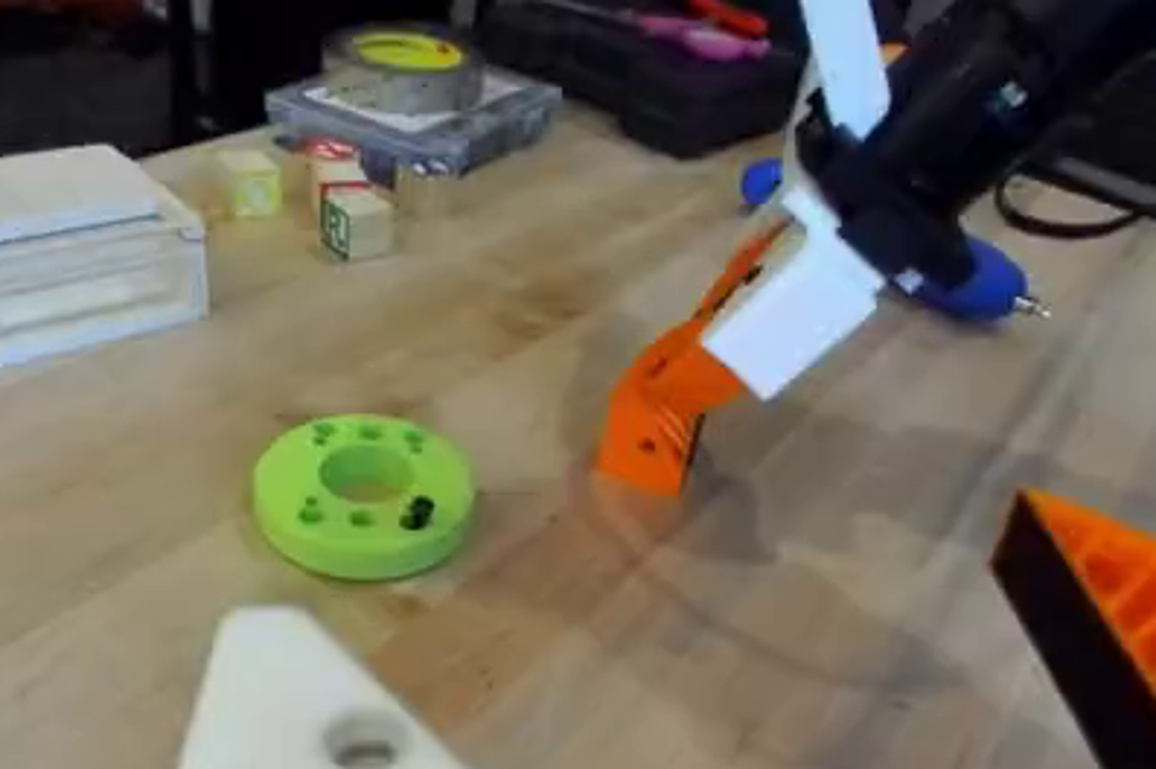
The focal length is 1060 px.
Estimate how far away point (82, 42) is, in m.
3.386
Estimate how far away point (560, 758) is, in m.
0.352
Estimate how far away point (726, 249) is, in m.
0.695
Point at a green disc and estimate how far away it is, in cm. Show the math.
Location: (362, 484)
Edge pixels: (254, 496), (473, 496)
Apparent size = 473 - 254 = 219 px
True size ≈ 8.5 cm
Depth = focal length * true size / apparent size = 1060 * 8.5 / 219 = 41.1 cm
